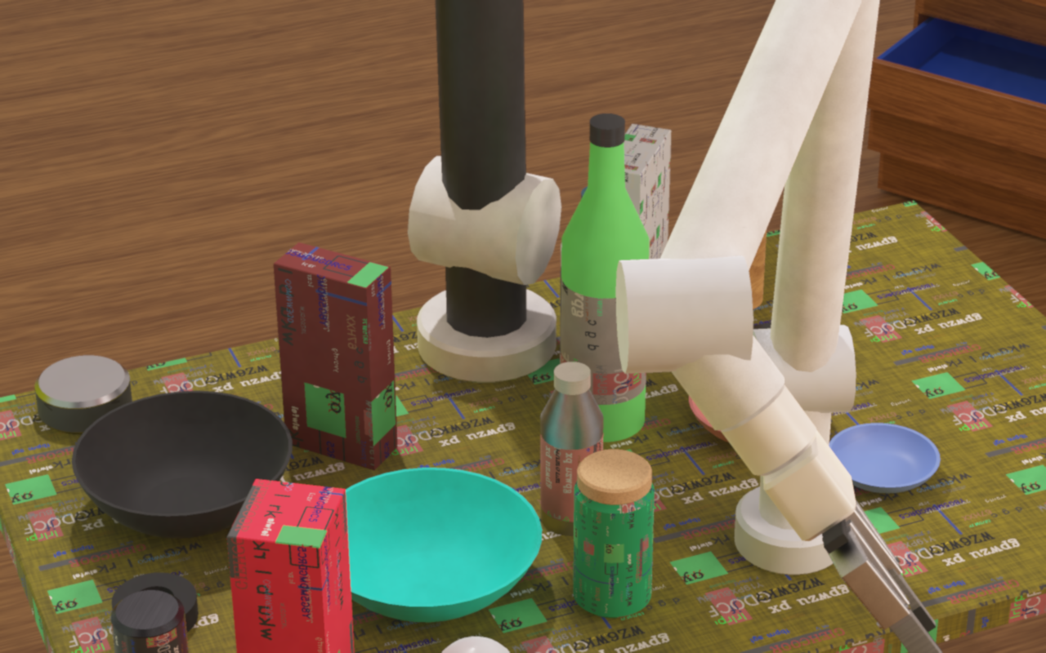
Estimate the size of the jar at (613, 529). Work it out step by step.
Physical size ≈ 13.7 cm
Endpoints: (613, 617), (614, 449)
Size in pixels = √((614 − 613)² + (617 − 449)²) = 168 px
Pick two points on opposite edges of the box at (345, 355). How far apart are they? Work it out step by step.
Physical size ≈ 10.1 cm
Endpoints: (280, 358), (393, 354)
Size in pixels = √((393 − 280)² + (358 − 354)²) = 113 px
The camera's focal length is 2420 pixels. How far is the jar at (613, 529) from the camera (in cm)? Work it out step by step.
Distance = focal length × physical size ÷ size in pixels = 2420 × 13.7 ÷ 168 = 197.3 cm
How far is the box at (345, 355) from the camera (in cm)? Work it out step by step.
Distance = focal length × physical size ÷ size in pixels = 2420 × 10.1 ÷ 113 = 216.3 cm
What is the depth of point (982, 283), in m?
2.391
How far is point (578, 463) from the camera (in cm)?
200.3
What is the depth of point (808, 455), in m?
1.470
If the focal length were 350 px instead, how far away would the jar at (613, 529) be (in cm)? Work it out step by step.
Distance = focal length × physical size ÷ size in pixels = 350 × 13.7 ÷ 168 = 28.5 cm
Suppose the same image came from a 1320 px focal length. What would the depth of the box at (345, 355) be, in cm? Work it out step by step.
Distance = focal length × physical size ÷ size in pixels = 1320 × 10.1 ÷ 113 = 118.0 cm
